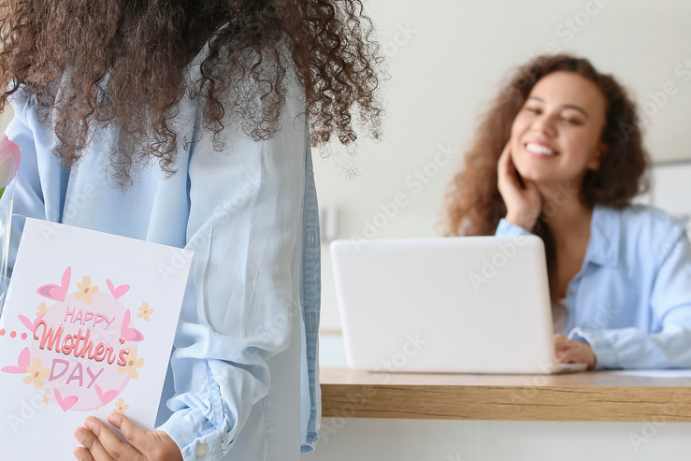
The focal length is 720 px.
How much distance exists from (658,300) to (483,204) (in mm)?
628

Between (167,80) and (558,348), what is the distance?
811 mm

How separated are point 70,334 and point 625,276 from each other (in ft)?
4.79

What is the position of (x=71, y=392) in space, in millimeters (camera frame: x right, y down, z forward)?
(-218, 129, 564)

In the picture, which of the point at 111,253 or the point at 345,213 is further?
the point at 345,213

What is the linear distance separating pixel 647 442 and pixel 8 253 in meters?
0.78

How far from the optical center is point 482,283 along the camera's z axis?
103cm

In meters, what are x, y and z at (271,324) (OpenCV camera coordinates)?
(-0.06, 0.08, 0.59)

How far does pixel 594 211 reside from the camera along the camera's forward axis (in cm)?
183

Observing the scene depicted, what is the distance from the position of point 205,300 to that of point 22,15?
36 cm

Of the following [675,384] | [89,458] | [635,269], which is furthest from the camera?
[635,269]

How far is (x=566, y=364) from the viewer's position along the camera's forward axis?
1.16 m

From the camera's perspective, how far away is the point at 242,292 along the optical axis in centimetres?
59

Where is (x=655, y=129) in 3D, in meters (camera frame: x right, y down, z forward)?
(1.88, -0.62, 4.54)

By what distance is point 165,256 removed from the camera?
57cm

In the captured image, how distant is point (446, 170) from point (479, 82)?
584 millimetres

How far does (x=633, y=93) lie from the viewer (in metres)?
4.44

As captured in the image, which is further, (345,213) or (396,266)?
(345,213)

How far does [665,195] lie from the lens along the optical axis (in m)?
4.55

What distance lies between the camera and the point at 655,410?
34.8 inches

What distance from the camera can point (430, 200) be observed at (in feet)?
14.8

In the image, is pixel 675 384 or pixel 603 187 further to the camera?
pixel 603 187

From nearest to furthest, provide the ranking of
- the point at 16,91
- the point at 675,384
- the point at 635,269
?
1. the point at 16,91
2. the point at 675,384
3. the point at 635,269
